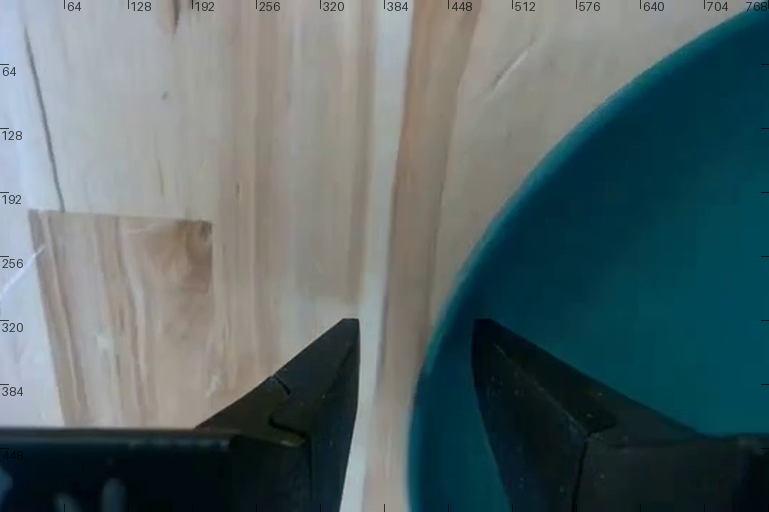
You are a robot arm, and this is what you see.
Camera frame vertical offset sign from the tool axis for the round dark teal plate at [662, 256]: up
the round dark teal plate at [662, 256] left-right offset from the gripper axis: right by 6.4 cm
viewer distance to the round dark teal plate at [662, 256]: 12.1 cm
